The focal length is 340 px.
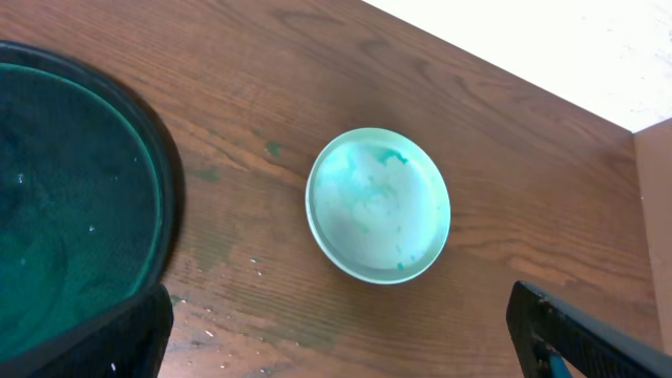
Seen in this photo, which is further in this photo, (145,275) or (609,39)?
(609,39)

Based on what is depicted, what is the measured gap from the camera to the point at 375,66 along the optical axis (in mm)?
510

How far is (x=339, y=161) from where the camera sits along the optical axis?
41.6 cm

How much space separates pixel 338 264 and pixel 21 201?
1.023ft

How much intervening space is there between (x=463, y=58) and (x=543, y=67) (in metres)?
0.135

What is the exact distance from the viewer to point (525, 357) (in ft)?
0.286

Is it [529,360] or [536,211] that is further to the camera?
[536,211]

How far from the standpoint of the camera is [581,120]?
611mm

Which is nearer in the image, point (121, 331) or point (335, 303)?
point (121, 331)

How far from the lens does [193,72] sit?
0.420 m

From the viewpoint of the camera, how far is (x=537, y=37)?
0.526 m

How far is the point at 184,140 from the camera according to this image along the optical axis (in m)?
0.388

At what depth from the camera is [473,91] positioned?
55.3cm

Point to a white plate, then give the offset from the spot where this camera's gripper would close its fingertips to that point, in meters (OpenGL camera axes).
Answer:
[379,205], offset (0.057, 0.013, -0.325)

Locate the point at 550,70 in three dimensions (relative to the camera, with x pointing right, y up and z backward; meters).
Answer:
(0.369, 0.198, -0.573)

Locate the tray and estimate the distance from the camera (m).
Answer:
(63, 200), 0.327 m

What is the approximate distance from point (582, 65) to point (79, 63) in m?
0.710

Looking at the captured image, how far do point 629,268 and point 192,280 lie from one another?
629 millimetres

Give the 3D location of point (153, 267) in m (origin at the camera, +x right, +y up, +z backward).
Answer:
(-0.174, -0.077, -0.328)
